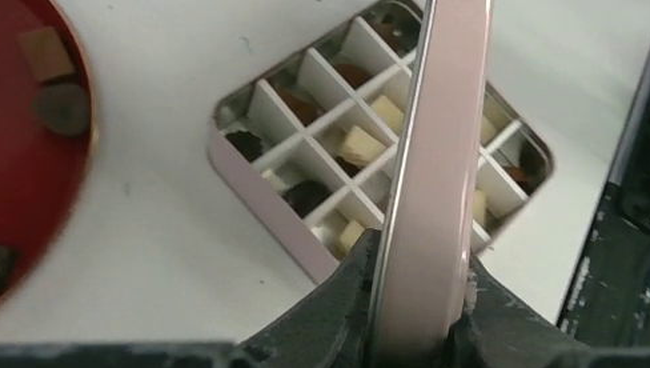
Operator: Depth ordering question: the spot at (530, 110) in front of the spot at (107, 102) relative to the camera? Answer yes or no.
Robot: No
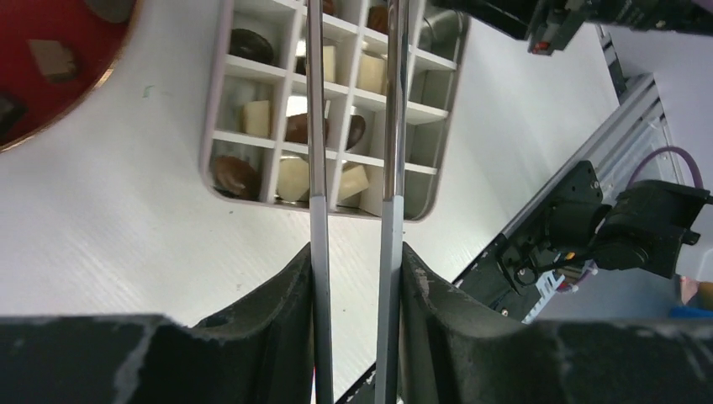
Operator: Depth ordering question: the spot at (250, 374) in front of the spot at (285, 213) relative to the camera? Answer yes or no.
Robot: Yes
